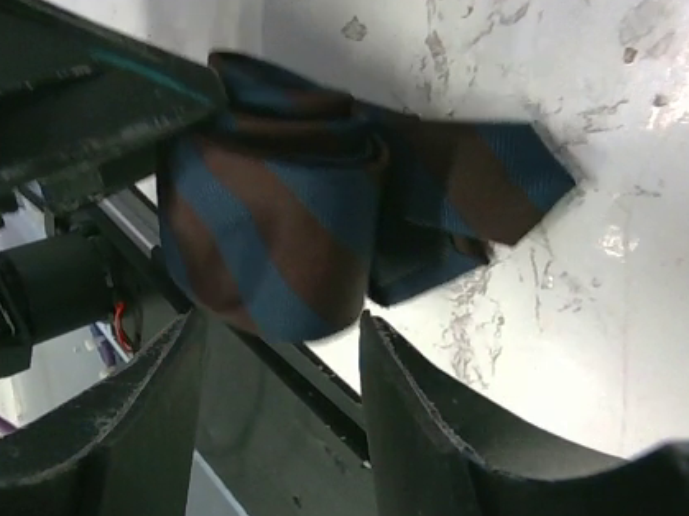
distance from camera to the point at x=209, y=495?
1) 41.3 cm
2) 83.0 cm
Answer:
1
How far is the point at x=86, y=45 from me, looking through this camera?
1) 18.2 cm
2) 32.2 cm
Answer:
1
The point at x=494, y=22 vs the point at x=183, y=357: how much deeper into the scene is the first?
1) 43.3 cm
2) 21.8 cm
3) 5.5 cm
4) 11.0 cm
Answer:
3
